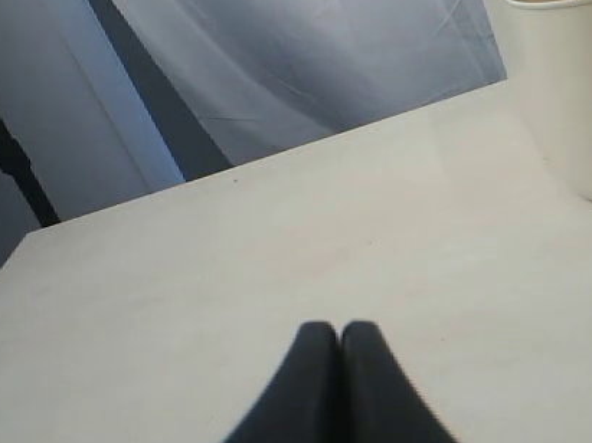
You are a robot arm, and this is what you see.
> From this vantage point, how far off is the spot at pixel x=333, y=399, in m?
0.094 m
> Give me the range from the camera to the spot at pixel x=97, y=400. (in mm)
482 mm
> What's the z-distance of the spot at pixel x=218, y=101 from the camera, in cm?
99.0 cm
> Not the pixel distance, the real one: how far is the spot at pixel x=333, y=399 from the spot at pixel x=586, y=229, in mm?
386 mm
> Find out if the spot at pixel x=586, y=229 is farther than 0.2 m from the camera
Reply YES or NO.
YES
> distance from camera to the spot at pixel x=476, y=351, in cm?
38.8 cm
